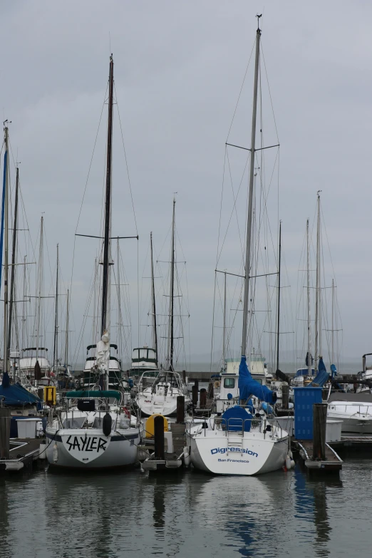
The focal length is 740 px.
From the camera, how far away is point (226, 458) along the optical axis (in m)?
20.5

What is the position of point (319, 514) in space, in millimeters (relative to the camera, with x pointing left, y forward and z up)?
(-3079, 17031, -5435)

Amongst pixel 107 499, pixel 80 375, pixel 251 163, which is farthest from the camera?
pixel 80 375

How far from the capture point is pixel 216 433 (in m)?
21.1

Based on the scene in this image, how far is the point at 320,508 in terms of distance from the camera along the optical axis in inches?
695

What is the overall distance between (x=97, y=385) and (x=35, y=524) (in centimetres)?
1184

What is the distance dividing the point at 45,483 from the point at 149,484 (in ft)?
9.38

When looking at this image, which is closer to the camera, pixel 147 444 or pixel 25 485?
pixel 25 485

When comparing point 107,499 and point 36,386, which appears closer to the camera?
point 107,499

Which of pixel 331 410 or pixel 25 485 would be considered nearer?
pixel 25 485

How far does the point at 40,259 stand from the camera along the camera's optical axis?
181 feet

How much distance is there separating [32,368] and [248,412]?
3539 cm

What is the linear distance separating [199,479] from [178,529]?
5.22m

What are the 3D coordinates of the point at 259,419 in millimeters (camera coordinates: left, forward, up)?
(-2237, 22422, -4259)

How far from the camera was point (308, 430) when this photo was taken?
87.8 ft

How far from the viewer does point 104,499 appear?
18359mm

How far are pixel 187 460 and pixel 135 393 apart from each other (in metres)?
21.7

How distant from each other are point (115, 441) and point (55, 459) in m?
1.93

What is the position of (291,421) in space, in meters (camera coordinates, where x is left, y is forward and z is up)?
(-3.99, 27.84, -5.37)

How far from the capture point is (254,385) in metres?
24.3

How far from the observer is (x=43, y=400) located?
35938 millimetres

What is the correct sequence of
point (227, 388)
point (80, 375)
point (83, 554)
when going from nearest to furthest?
point (83, 554) → point (227, 388) → point (80, 375)

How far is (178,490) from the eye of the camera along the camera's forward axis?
19.6 m
